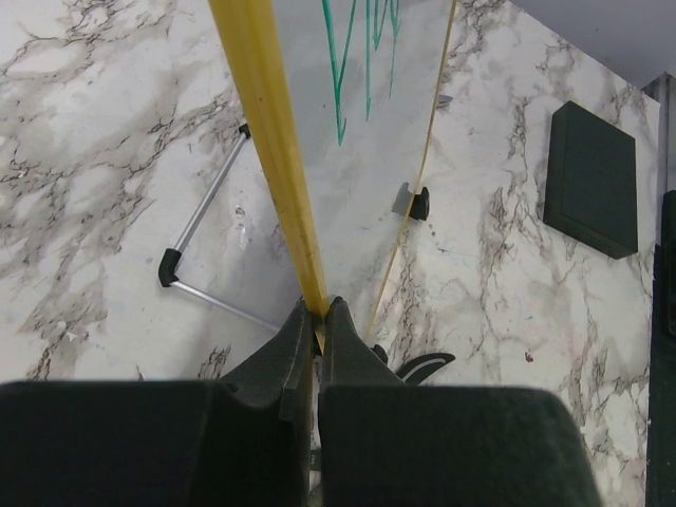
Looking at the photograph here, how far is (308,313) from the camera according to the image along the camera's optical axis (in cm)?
12.9

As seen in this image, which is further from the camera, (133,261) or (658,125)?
(658,125)

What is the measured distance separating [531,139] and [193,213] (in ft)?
1.223

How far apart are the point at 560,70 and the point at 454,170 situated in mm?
260

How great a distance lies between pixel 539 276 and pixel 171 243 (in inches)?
13.04

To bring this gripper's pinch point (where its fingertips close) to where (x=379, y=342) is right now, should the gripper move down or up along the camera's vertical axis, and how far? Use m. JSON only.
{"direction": "down", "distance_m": 0.047}

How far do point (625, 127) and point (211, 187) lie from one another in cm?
53.0

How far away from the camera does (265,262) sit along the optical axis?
1.029ft

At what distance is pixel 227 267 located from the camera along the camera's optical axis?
0.303 metres

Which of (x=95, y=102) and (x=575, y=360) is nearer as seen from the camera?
(x=95, y=102)

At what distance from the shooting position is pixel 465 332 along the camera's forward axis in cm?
35.1

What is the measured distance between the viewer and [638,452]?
36.9cm

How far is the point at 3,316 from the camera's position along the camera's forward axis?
0.248 meters

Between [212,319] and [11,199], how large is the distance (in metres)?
0.154

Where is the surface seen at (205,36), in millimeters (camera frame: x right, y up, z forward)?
(-121, 197, 364)

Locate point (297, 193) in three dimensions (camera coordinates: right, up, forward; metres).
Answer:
(-0.010, 0.015, 0.094)

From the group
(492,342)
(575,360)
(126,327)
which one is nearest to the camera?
(126,327)

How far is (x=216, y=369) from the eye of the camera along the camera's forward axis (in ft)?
0.910

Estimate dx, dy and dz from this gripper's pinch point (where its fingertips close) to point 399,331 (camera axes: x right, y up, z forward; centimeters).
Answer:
(5.3, -3.9, 18.2)

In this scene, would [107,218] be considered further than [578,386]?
No

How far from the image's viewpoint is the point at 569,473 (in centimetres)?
3.1

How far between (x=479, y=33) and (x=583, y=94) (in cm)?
16.0

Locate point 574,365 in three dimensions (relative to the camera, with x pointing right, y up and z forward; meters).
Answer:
(0.214, -0.099, 0.377)

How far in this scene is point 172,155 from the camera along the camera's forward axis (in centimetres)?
31.7

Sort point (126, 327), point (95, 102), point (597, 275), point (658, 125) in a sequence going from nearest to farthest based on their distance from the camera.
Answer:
point (126, 327), point (95, 102), point (597, 275), point (658, 125)

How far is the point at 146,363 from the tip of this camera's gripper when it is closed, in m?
0.173

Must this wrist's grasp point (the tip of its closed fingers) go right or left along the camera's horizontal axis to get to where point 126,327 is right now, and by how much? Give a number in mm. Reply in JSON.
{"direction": "left", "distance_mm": 134}
